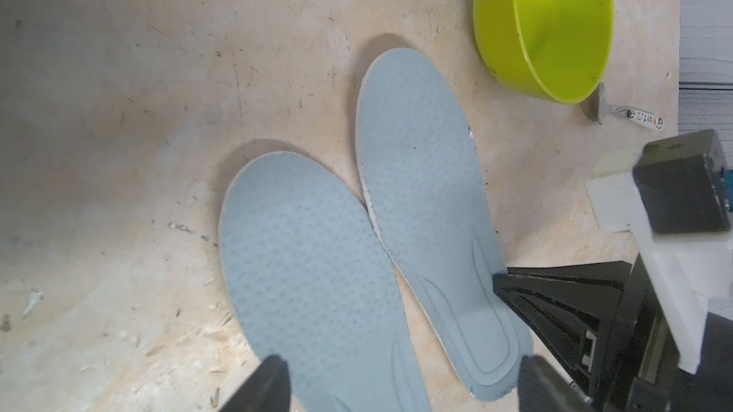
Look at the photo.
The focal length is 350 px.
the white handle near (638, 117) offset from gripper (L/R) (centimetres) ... right: 27.4
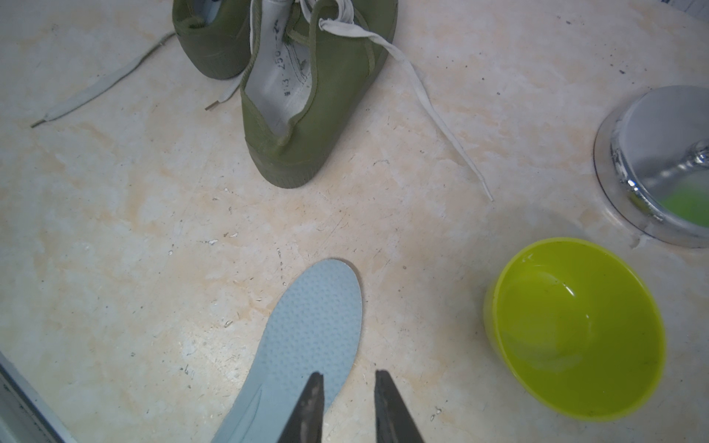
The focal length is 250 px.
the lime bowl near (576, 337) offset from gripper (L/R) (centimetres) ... right: 18.4
